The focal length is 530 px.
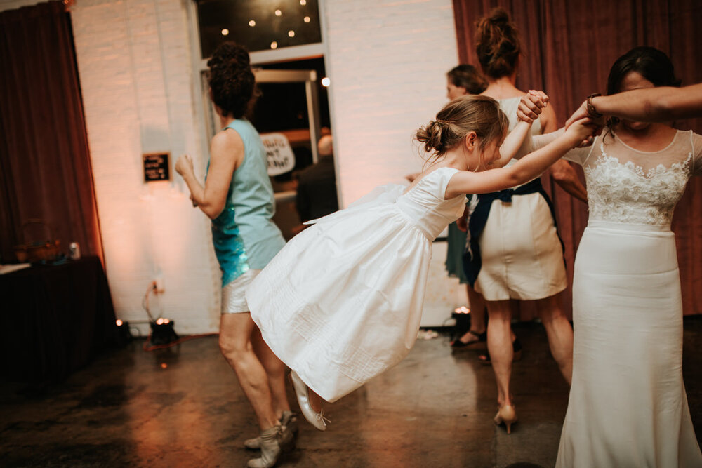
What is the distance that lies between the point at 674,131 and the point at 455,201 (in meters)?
0.76

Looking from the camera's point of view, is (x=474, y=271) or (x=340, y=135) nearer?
(x=474, y=271)

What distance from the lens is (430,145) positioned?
1.95 m

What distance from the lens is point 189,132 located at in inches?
178

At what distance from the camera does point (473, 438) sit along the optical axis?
101 inches

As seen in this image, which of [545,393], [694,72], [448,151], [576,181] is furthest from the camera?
[694,72]

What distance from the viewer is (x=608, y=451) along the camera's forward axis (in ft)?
5.94

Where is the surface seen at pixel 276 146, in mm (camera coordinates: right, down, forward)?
(-662, -777, 4664)

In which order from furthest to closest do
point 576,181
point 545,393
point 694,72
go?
point 694,72 → point 545,393 → point 576,181

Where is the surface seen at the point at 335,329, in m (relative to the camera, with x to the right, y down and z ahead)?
(-0.05, 0.32, 1.76)

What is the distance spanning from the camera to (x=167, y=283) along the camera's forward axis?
473cm

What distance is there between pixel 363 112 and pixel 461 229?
1.57 meters

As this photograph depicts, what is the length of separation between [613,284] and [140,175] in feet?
13.3

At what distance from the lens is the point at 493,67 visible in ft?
8.31

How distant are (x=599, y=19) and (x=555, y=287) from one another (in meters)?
2.32

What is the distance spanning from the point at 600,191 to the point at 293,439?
1.79 metres

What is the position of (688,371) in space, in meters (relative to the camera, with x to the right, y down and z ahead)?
(1.92, 0.78, 3.00)

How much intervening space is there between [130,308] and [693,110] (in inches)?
183

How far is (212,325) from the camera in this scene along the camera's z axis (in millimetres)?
4738

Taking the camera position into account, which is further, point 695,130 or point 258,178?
point 695,130

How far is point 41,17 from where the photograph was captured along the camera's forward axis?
4586 mm

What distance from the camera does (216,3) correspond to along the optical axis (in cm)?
448

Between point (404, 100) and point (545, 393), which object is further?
point (404, 100)
